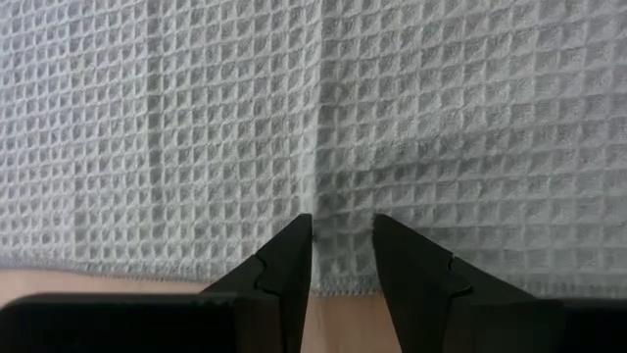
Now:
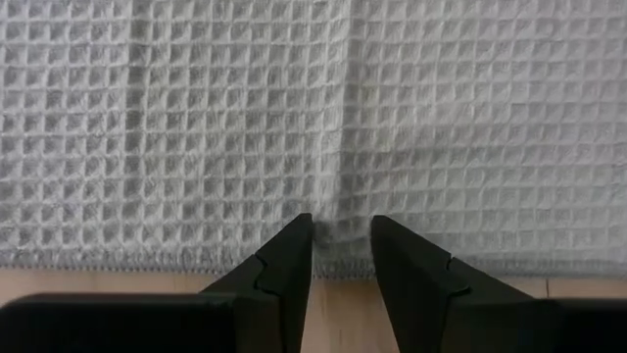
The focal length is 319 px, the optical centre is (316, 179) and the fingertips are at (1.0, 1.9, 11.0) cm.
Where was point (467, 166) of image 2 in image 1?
[459, 178]
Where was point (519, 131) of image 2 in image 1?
[524, 136]
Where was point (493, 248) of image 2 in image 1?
[494, 269]
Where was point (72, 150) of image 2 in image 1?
[117, 185]
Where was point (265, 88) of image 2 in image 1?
[252, 119]
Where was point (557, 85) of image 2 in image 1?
[576, 76]
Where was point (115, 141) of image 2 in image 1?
[144, 176]
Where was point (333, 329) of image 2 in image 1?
[331, 345]
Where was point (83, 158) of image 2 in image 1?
[124, 191]
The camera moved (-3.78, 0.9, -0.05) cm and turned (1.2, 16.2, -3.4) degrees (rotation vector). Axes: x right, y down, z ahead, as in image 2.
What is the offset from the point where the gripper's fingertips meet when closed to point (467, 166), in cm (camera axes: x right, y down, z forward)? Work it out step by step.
In image 1: (459, 178)
Lens distortion: small
Corrected for the turn = (459, 178) rotated by (-1.2, -16.2, 3.4) degrees = (360, 190)
Shift in x = 360 - 467 = -107 px
Pixels from centre = 360 - 316 = 44 px
Depth = (focal length * move right - pixels from centre * move ahead) / shift = (319 * (-3.78) - 44 * (-0.05)) / (-107) = (-1205.82 - (-2.2)) / (-107) = -1203.62 / (-107) = 11.2 cm
Right of the camera = (x - centre x) * depth / focal length = (467 - 316) * 11.2 / 319 = 5.3 cm
Down from the camera = (y - centre y) * depth / focal length = (166 - 179) * 11.2 / 319 = -0.5 cm
Offset = (right, down, depth) - fingertips = (5.3, -0.5, 11.2) - (1.0, 1.9, 11.0) = (4.3, -2.4, 0.2) cm
Between the fingers? no
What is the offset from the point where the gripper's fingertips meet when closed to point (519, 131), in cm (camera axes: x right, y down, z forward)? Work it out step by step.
In image 1: (524, 136)
Lens distortion: small
Corrected for the turn = (524, 136) rotated by (-1.2, -16.2, 3.4) degrees = (414, 156)
Shift in x = 414 - 519 = -105 px
Pixels from centre = 414 - 316 = 98 px
Depth = (focal length * move right - pixels from centre * move ahead) / shift = (319 * (-3.78) - 98 * (-0.05)) / (-105) = (-1205.82 - (-4.9)) / (-105) = -1200.92 / (-105) = 11.4 cm
Right of the camera = (x - centre x) * depth / focal length = (519 - 316) * 11.4 / 319 = 7.3 cm
Down from the camera = (y - centre y) * depth / focal length = (131 - 179) * 11.4 / 319 = -1.7 cm
Offset = (right, down, depth) - fingertips = (7.3, -1.7, 11.4) - (1.0, 1.9, 11.0) = (6.3, -3.6, 0.4) cm
Between the fingers? no
